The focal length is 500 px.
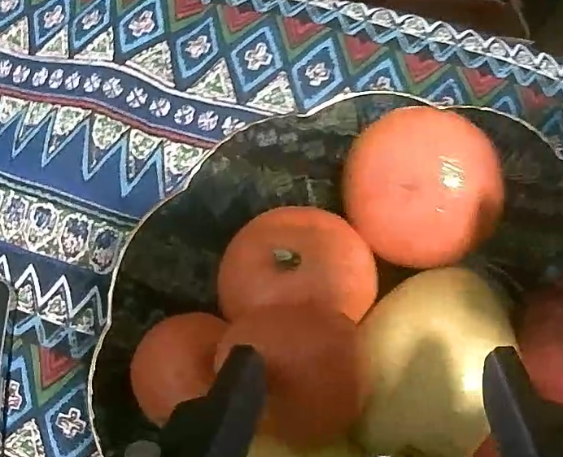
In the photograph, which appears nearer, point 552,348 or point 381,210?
point 552,348

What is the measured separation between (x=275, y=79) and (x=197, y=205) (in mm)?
98

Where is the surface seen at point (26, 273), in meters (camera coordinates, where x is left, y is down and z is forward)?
(0.129, 0.022, 0.226)

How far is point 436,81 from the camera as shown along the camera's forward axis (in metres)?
0.26

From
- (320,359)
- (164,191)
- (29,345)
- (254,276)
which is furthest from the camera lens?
(164,191)

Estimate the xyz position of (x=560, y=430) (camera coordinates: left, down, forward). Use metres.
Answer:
(-0.049, 0.037, 0.074)

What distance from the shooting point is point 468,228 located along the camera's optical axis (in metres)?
0.19

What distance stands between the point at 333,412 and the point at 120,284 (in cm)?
9.3

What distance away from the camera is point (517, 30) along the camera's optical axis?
1.871ft

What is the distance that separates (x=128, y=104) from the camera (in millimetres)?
252

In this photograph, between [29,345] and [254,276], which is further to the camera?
[29,345]

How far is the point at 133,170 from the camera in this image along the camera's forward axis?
248 mm

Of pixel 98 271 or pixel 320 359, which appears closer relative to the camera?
pixel 320 359

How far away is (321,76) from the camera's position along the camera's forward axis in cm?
26.0

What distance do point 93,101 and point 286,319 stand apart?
17.3 centimetres

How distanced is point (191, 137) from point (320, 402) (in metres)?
0.16

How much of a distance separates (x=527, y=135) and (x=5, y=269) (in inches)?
10.28

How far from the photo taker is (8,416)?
19.8cm

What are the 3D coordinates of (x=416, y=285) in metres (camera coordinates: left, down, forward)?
(-0.050, 0.022, 0.180)

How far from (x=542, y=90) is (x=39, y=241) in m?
0.29

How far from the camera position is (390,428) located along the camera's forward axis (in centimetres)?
15.1

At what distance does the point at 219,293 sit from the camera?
0.623 feet

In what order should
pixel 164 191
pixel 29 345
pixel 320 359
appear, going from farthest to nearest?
pixel 164 191 > pixel 29 345 > pixel 320 359
